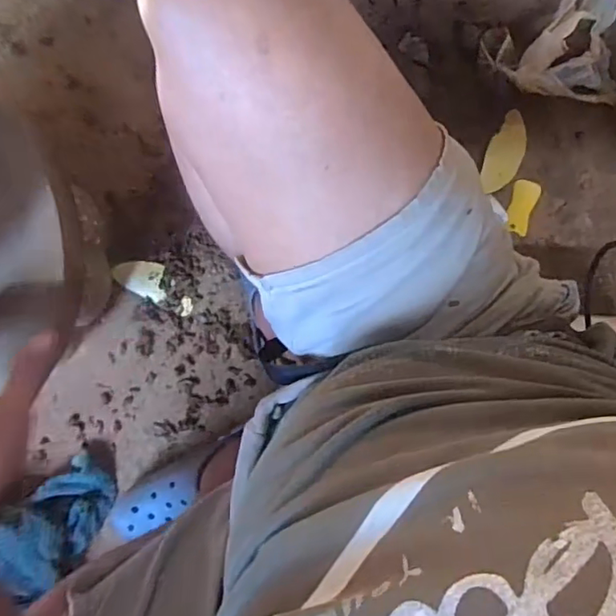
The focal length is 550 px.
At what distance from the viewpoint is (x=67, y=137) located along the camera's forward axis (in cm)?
76.0

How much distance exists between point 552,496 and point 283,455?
177 millimetres

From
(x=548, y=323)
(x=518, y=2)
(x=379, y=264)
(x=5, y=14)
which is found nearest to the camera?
(x=379, y=264)

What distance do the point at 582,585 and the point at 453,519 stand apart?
6.1 centimetres

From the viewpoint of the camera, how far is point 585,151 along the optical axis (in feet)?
2.378

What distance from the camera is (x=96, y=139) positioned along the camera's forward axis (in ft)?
2.549

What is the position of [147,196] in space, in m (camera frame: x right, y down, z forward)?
(-0.213, -0.159, 0.778)

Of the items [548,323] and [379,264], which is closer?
[379,264]

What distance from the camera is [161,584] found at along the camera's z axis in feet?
1.550

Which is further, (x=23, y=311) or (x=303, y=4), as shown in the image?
(x=23, y=311)

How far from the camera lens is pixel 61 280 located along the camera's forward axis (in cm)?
50.2

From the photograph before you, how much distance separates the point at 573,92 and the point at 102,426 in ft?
2.538

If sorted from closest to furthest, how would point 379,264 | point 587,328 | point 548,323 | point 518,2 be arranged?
point 379,264 < point 548,323 < point 587,328 < point 518,2

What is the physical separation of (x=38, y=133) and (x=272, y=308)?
1.613ft

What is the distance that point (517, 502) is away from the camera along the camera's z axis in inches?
8.25

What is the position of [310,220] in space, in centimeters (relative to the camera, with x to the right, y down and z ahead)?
(0.4, -5.8, 35.5)

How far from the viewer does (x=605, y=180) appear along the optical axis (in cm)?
72.7

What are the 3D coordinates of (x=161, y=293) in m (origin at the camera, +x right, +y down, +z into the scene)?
(-0.185, -0.026, 0.759)

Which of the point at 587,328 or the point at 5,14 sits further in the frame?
the point at 5,14

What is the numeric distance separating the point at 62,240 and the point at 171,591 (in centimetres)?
29.9

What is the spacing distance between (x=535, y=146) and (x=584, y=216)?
0.123m

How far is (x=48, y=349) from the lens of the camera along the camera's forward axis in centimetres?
45.8

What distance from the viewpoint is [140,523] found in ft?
2.418
